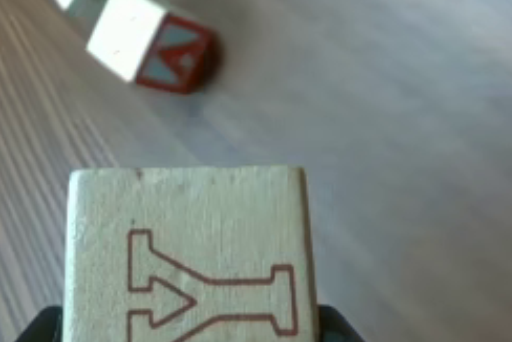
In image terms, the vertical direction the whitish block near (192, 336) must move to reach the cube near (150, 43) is up.
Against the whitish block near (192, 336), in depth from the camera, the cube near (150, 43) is farther.
